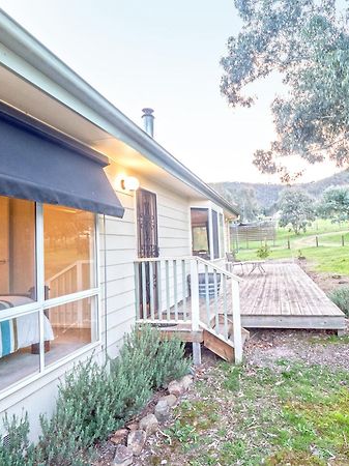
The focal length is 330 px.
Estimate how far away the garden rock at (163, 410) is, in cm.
306.6
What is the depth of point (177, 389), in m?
3.528
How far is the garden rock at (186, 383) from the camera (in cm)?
371.3
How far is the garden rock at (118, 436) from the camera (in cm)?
273.0
